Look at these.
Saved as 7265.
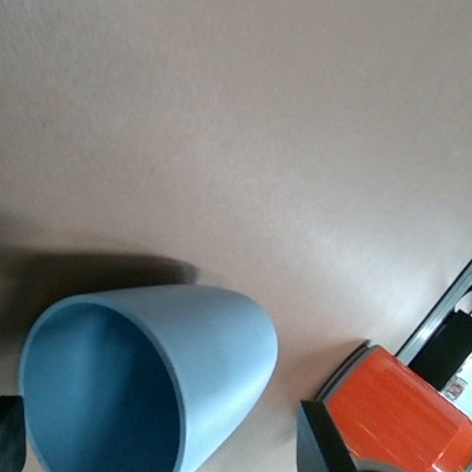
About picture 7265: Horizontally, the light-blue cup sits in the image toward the left.
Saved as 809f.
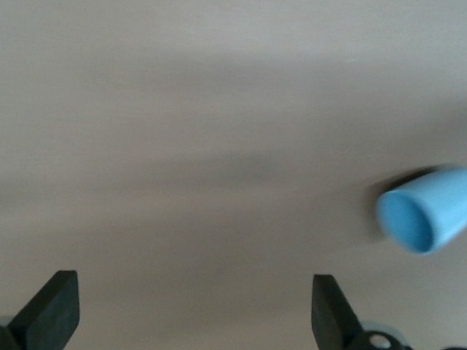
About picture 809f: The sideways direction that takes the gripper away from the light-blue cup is left.
